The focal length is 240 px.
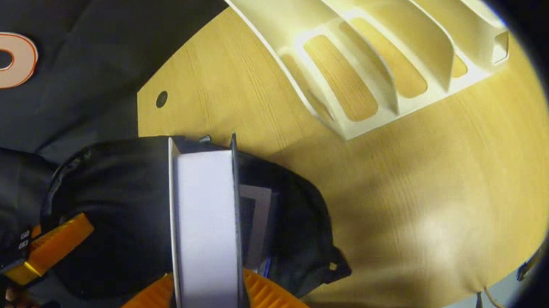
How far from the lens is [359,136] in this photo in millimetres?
313

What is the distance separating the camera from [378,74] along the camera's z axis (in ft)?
0.997

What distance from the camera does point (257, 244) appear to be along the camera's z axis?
312mm

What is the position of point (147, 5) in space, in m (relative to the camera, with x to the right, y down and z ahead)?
(-0.245, -0.401, 0.388)

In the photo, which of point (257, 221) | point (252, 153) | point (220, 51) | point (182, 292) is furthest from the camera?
point (220, 51)

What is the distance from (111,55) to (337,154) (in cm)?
61.7

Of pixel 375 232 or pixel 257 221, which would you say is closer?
pixel 375 232

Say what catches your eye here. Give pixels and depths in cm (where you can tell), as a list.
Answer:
- schoolbag (118, 220)
- book (206, 257): 10.0 cm

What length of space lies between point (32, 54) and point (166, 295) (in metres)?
0.678

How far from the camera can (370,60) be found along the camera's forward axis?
313mm

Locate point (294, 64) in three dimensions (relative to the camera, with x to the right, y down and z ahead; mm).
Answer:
(41, -163, 364)

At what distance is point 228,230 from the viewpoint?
0.350 feet

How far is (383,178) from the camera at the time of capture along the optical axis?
0.286 metres

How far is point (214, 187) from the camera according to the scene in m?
0.111

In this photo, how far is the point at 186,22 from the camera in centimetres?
50.3

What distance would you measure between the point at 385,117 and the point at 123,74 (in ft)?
2.309

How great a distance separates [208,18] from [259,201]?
0.540m

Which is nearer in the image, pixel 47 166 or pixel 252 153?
pixel 252 153
